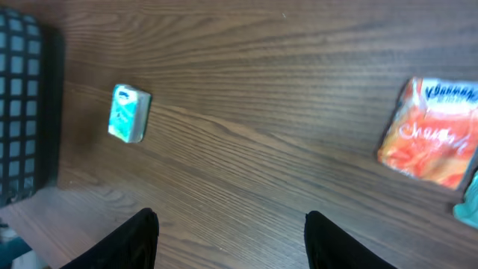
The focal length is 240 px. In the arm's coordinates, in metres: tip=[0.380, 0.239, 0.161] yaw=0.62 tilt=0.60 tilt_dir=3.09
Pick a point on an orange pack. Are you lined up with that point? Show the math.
Orange pack: pixel (430, 142)
Where the gripper would land if lowered vertically: (316, 158)
Offset right in the image ≈ 0.086 m
Offset up in the image ≈ 0.024 m
Image right, in the arm's axes = (cos(yaw), sin(yaw)) = (cos(0.62), sin(0.62)) = (0.814, 0.581)
Image up, in the arm's axes = (-sin(yaw), cos(yaw)) = (-0.581, 0.814)
Move = offset right × image right + offset up × image up = 0.086 × (0.814, 0.581) + 0.024 × (-0.581, 0.814) = (0.056, 0.070) m
Goal = tip + move = (0.380, 0.239) + (0.056, 0.070) = (0.436, 0.309) m
Distance to move = √(0.056² + 0.070²) = 0.090 m
Lined up (within 0.02 m)? 0.090 ≥ 0.02, so no
